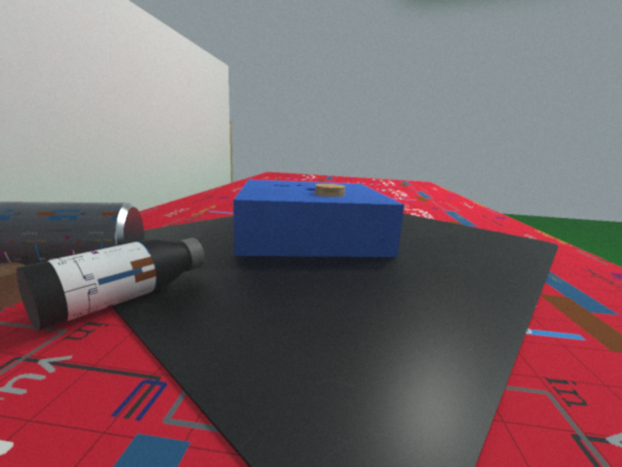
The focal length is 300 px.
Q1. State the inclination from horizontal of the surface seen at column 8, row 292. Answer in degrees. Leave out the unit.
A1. 90

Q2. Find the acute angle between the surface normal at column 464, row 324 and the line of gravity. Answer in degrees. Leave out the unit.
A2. 0

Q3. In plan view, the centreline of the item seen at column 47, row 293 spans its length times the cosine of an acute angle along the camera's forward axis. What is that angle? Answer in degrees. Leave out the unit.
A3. 36

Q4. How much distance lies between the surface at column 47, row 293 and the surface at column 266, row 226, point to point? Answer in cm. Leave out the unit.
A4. 20

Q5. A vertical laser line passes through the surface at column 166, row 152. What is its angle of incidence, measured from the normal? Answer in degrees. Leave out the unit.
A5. 90

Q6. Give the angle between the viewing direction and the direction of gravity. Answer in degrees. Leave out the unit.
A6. 74

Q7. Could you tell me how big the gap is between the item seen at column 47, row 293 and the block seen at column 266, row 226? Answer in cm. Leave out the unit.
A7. 6

